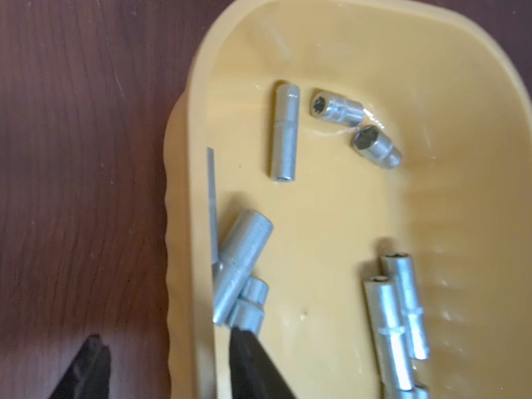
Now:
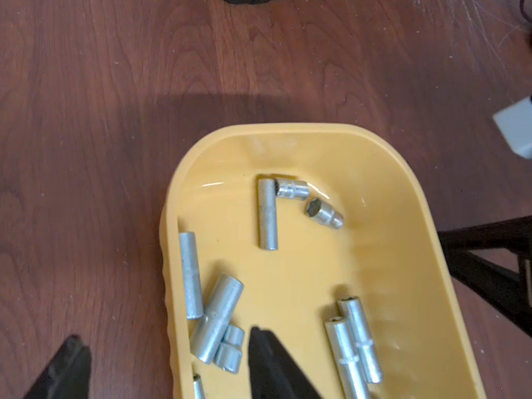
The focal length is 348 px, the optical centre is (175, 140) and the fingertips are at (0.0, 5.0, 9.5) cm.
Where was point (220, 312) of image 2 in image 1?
[241, 260]
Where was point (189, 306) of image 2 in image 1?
[208, 245]
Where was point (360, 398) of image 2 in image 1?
[401, 376]
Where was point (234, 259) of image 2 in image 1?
[257, 194]
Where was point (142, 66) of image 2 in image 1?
out of view
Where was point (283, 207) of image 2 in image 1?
[322, 132]
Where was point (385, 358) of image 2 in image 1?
[434, 330]
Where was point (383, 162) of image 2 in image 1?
[480, 79]
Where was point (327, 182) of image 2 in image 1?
[383, 106]
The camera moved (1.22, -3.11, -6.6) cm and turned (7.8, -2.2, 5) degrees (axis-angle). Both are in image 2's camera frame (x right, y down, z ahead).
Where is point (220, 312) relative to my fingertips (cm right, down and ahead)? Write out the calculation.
Match in image 1: (241, 260)
Lens distortion: small
With the camera's turn undone = (241, 260) rotated by (-7.8, 2.2, -5) degrees = (272, 310)
Disparity in x = 272 - 220 = 52 px
Pixels from centre = 272 - 175 = 97 px
Depth = (focal length × move right - pixels from centre × move ahead) / disparity = (348 × 1.22 - 97 × (-6.6)) / 52 = (424.56 - (-640.2)) / 52 = 1064.76 / 52 = 20.5 cm
Right of the camera ≈ 2.7 cm
Down from the camera ≈ 9.4 cm
Offset = (right, down, depth) - fingertips = (2.7, 9.4, 20.5) - (0.0, 5.0, 9.5) = (2.7, 4.4, 11.0) cm
Between the fingers? no
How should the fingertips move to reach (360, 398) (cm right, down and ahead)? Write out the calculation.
Match in image 1: (401, 376)
Lens distortion: small
With the camera's turn undone = (401, 376) rotated by (-7.8, 2.2, -5) degrees = (472, 436)
Disparity in x = 472 - 360 = 112 px
Pixels from centre = 472 - 175 = 297 px
Depth = (focal length × move right - pixels from centre × move ahead) / disparity = (348 × 1.22 - 297 × (-6.6)) / 112 = (424.56 - (-1960.2)) / 112 = 2384.76 / 112 = 21.3 cm
Right of the camera ≈ 11.4 cm
Down from the camera ≈ 14.8 cm
Offset = (right, down, depth) - fingertips = (11.4, 14.8, 21.3) - (0.0, 5.0, 9.5) = (11.4, 9.8, 11.8) cm
Between the fingers? no
